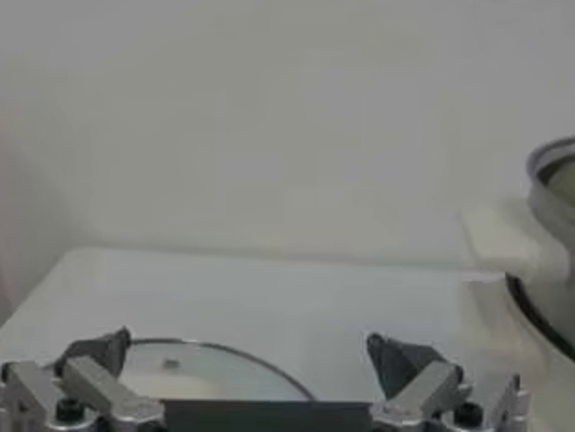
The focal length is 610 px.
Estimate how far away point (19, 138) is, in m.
0.752
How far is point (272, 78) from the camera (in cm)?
67.5
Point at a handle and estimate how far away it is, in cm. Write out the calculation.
Pixel: (513, 249)
Edge pixels: (472, 255), (552, 235)
Size in pixels = sqrt((552 - 472)**2 + (255 - 235)**2) = 82 px
True size ~ 4.5 cm
Distance from the camera = focal length * true size / size in pixels = 610 * 4.5 / 82 = 33.5 cm
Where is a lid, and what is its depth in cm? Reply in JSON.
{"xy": [186, 370], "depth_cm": 52.4}
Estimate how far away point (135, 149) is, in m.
0.730
